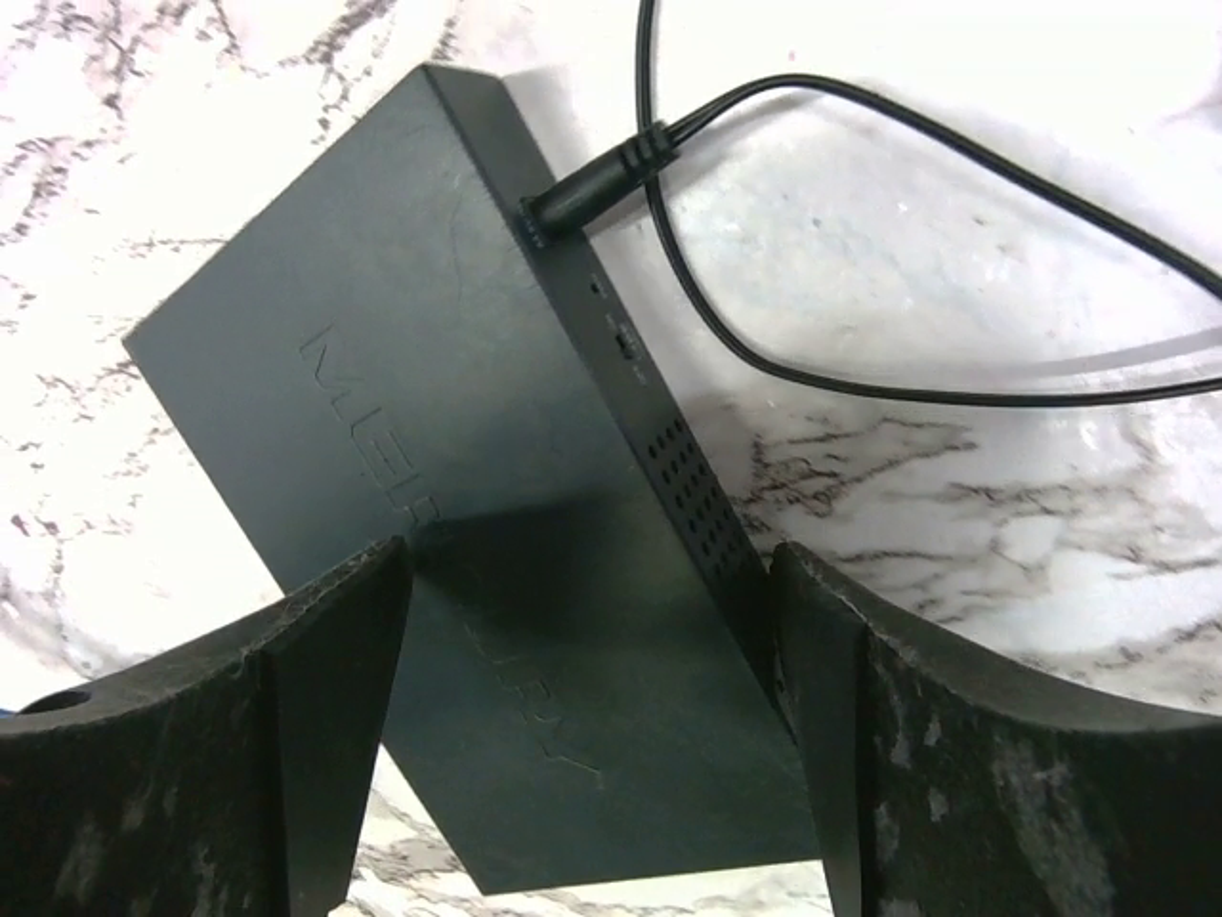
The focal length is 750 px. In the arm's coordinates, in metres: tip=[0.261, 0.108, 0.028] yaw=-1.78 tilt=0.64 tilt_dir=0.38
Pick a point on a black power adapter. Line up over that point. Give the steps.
Black power adapter: pixel (379, 367)
Where the gripper would land: (587, 561)
Offset right in the picture ≈ -0.035 m
Offset up in the picture ≈ 0.040 m
Picture right, in the arm's axes = (cos(yaw), sin(yaw)) = (cos(-1.78), sin(-1.78)) = (-0.208, -0.978)
Picture up, in the arm's axes = (-sin(yaw), cos(yaw)) = (0.978, -0.208)
Move = offset right × picture right + offset up × picture up = -0.035 × (-0.208, -0.978) + 0.040 × (0.978, -0.208) = (0.046, 0.026) m
New position = tip + move = (0.261, 0.108) + (0.046, 0.026) = (0.307, 0.134) m
Distance to move = √(0.046² + 0.026²) = 0.053 m
Lined up already (within 0.02 m)? 0.053 ≥ 0.02, so no
